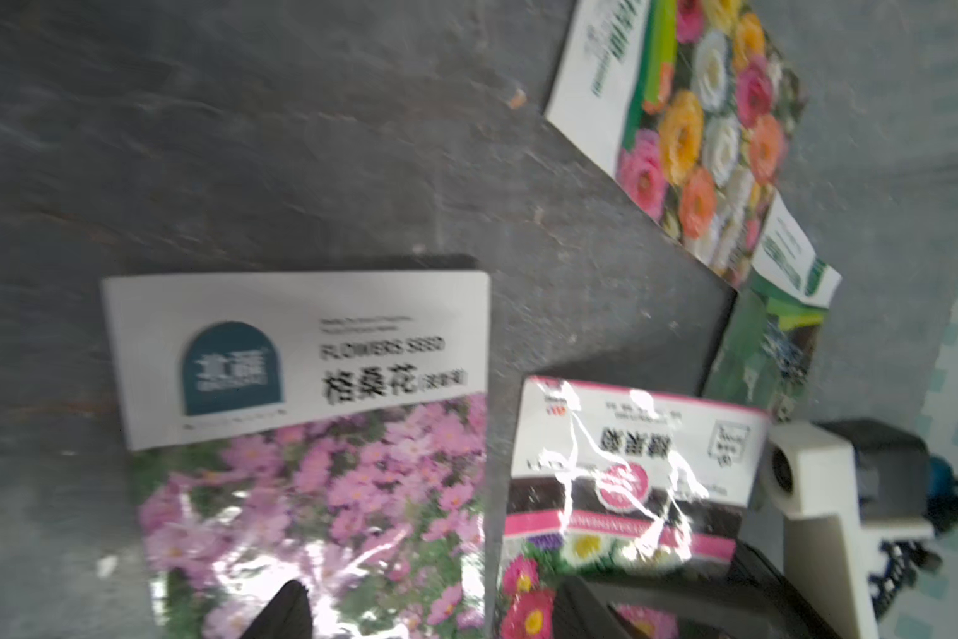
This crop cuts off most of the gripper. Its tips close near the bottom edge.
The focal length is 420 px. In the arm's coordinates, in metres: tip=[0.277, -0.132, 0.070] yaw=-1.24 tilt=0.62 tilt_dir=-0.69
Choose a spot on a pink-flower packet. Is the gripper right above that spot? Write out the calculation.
Pink-flower packet: pixel (303, 459)
Going straight down, the gripper lands at: (343, 506)
Gap right in the image ~ -0.012 m
Gap up in the image ~ 0.018 m
Image right, in the arm's axes = (cos(yaw), sin(yaw)) = (cos(-1.24), sin(-1.24)) = (0.325, -0.946)
Image up, in the arm's axes = (-sin(yaw), cos(yaw)) = (0.946, 0.325)
Move = gap right * image right + gap up * image up = -0.012 * (0.325, -0.946) + 0.018 * (0.946, 0.325) = (0.013, 0.017) m
New position = tip + move = (0.277, -0.132) + (0.013, 0.017) = (0.290, -0.115) m
Distance to move = sqrt(0.013**2 + 0.017**2) = 0.021 m
Lined up (within 0.02 m)? 0.021 >= 0.02, so no
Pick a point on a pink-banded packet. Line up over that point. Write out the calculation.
Pink-banded packet: pixel (605, 512)
Going straight down, the gripper lands at: (343, 506)
Gap right in the image ~ 0.119 m
Gap up in the image ~ -0.026 m
Image right, in the arm's axes = (cos(yaw), sin(yaw)) = (cos(-1.24), sin(-1.24)) = (0.325, -0.946)
Image up, in the arm's axes = (-sin(yaw), cos(yaw)) = (0.946, 0.325)
Move = gap right * image right + gap up * image up = 0.119 * (0.325, -0.946) + (-0.026) * (0.946, 0.325) = (0.014, -0.121) m
New position = tip + move = (0.277, -0.132) + (0.014, -0.121) = (0.291, -0.253) m
Distance to move = sqrt(0.014**2 + (-0.121)**2) = 0.122 m
Lined up before the move (within 0.02 m)? 0.122 >= 0.02, so no
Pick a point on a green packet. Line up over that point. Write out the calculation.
Green packet: pixel (768, 341)
Going straight down, the gripper lands at: (343, 506)
Gap right in the image ~ 0.298 m
Gap up in the image ~ 0.037 m
Image right, in the arm's axes = (cos(yaw), sin(yaw)) = (cos(-1.24), sin(-1.24)) = (0.325, -0.946)
Image up, in the arm's axes = (-sin(yaw), cos(yaw)) = (0.946, 0.325)
Move = gap right * image right + gap up * image up = 0.298 * (0.325, -0.946) + 0.037 * (0.946, 0.325) = (0.132, -0.270) m
New position = tip + move = (0.277, -0.132) + (0.132, -0.270) = (0.409, -0.402) m
Distance to move = sqrt(0.132**2 + (-0.270)**2) = 0.301 m
Lined up before the move (within 0.02 m)? 0.301 >= 0.02, so no
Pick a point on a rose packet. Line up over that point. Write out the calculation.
Rose packet: pixel (690, 118)
Going straight down, the gripper lands at: (343, 506)
Gap right in the image ~ 0.180 m
Gap up in the image ~ 0.145 m
Image right, in the arm's axes = (cos(yaw), sin(yaw)) = (cos(-1.24), sin(-1.24)) = (0.325, -0.946)
Image up, in the arm's axes = (-sin(yaw), cos(yaw)) = (0.946, 0.325)
Move = gap right * image right + gap up * image up = 0.180 * (0.325, -0.946) + 0.145 * (0.946, 0.325) = (0.196, -0.123) m
New position = tip + move = (0.277, -0.132) + (0.196, -0.123) = (0.473, -0.255) m
Distance to move = sqrt(0.196**2 + (-0.123)**2) = 0.231 m
Lined up before the move (within 0.02 m)? 0.231 >= 0.02, so no
